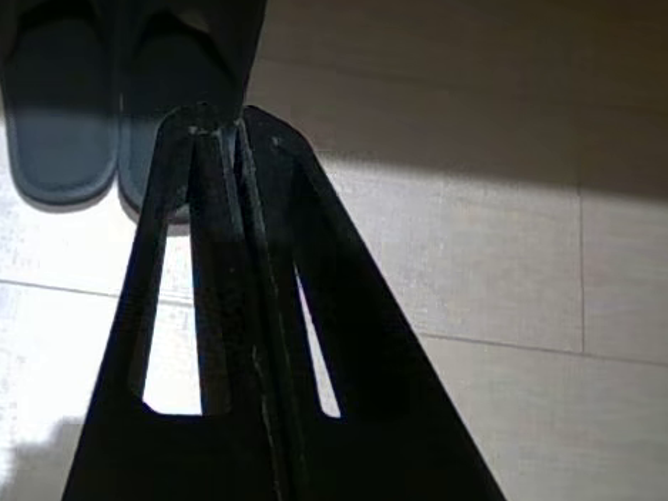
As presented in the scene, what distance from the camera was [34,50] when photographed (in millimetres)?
636

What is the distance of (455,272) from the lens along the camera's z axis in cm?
69.8

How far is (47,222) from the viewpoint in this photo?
0.632 m

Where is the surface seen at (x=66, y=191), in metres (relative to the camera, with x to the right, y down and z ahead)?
(-0.189, -0.041, 0.625)

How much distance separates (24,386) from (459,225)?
13.18 inches

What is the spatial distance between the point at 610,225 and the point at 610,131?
7.5 centimetres

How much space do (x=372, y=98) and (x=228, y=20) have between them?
5.03 inches

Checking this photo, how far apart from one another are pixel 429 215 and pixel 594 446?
19.5 cm

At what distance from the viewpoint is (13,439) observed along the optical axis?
1.961 ft

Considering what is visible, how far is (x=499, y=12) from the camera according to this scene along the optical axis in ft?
2.471

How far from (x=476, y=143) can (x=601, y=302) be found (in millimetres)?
146

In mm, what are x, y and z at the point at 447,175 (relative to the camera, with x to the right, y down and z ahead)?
(81, -58, 713)

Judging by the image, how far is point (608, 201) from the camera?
29.15 inches

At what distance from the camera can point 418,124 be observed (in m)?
0.716

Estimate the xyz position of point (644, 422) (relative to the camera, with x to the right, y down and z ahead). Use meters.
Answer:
(0.212, 0.118, 0.710)

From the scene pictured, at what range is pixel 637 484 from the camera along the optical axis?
699 mm

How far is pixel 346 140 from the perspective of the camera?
70.0cm
